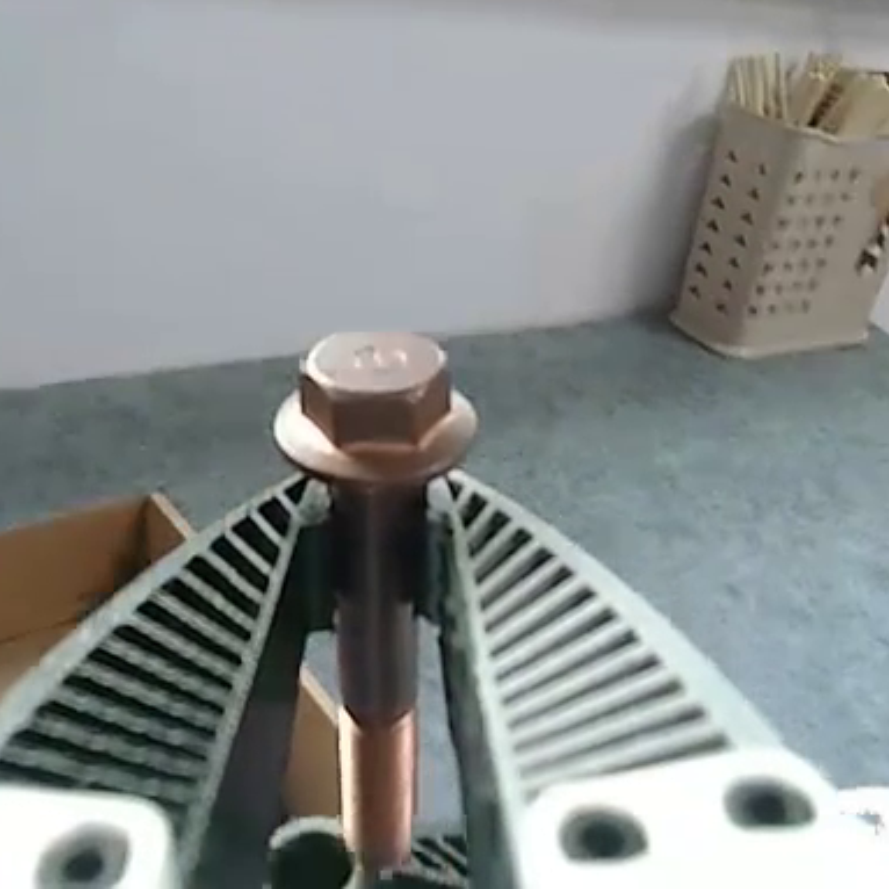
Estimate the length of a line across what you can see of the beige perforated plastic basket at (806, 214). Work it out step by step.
True span ≈ 14.9 cm
Edge pixels: (775, 354), (828, 135)
Span in the image = √((828 - 775)² + (354 - 135)²) = 225 px
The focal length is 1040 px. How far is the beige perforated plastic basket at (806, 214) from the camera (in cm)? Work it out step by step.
Depth = focal length × true span / span in the image = 1040 × 14.9 / 225 = 68.9 cm
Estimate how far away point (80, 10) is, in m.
0.450
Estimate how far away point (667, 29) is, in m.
0.619
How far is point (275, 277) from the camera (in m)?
0.561
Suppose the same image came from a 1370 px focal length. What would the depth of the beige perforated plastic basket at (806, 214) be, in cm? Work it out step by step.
Depth = focal length × true span / span in the image = 1370 × 14.9 / 225 = 90.7 cm
